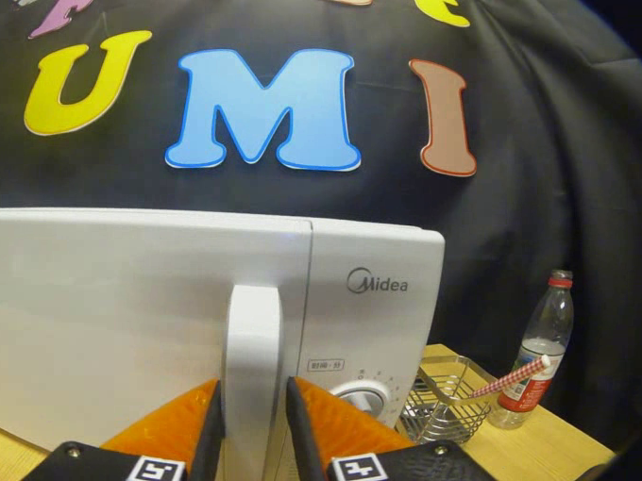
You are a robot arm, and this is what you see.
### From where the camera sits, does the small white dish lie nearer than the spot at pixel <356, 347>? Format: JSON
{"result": null}

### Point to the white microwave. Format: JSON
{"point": [382, 323]}

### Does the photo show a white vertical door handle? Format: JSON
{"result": true}

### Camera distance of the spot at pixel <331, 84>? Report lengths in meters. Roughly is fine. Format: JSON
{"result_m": 0.50}

